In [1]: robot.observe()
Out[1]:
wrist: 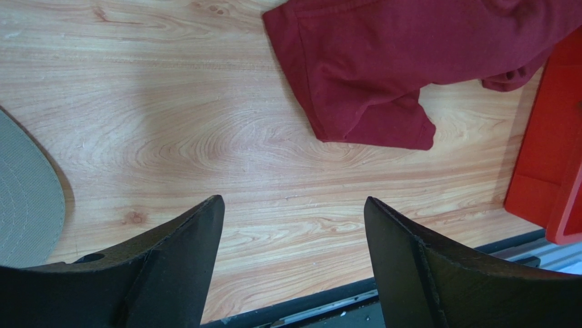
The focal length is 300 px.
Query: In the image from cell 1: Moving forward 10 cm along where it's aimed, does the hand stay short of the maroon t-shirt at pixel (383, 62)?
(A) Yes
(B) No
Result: A
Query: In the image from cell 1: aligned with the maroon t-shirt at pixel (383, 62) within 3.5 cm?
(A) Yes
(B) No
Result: B
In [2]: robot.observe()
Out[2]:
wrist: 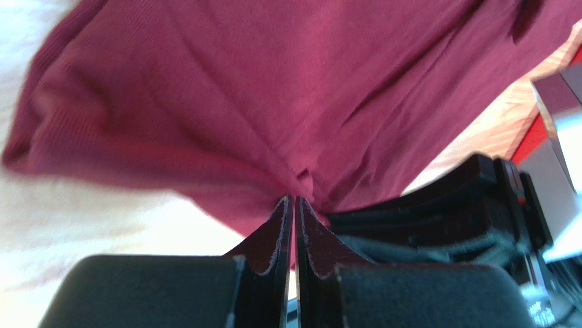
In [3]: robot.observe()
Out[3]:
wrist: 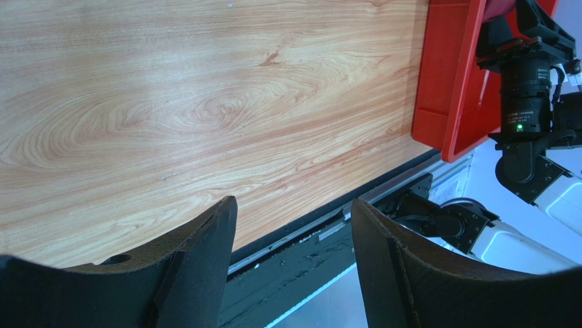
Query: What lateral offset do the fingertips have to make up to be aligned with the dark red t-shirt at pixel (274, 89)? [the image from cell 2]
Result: Left: 1.0 cm
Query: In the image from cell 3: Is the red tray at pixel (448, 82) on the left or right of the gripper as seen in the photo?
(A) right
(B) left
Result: A
